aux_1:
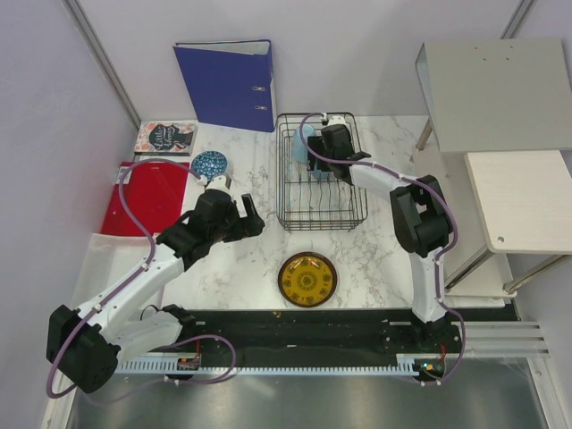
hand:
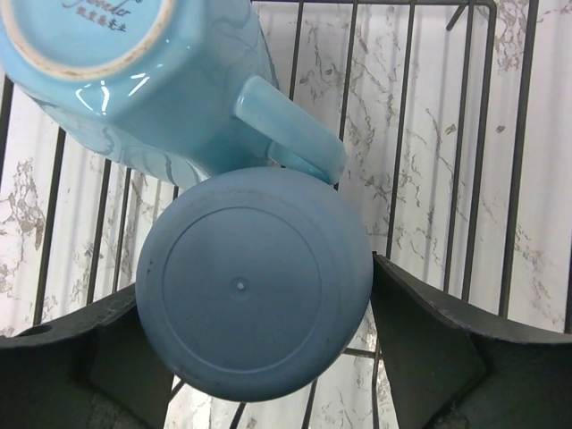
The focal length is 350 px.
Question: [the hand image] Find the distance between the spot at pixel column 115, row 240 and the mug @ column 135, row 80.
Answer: 16.7 cm

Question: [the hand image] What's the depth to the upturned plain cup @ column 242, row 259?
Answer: 8.3 cm

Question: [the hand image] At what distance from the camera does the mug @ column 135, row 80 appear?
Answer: 8.6 cm

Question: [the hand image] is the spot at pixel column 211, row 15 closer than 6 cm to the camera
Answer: No

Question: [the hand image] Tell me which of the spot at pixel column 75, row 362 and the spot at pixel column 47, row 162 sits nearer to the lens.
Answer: The spot at pixel column 75, row 362

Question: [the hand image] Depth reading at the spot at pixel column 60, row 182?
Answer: 23.4 cm

